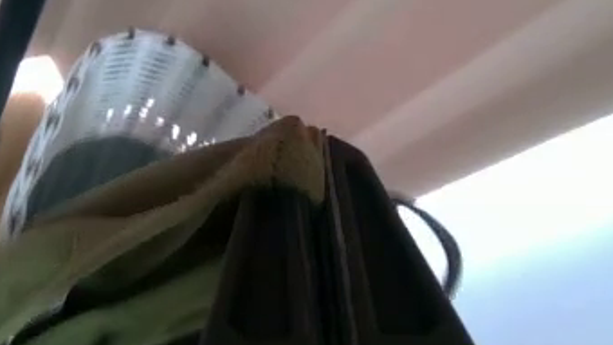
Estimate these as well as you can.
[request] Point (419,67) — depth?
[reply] Looks like 83.1 cm.
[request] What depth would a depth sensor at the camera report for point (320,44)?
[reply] It's 77.1 cm away.
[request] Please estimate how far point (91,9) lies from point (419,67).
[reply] Just about 44.5 cm.
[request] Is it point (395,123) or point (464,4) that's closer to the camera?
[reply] That's point (464,4).
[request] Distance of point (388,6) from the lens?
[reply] Roughly 71.9 cm from the viewpoint.
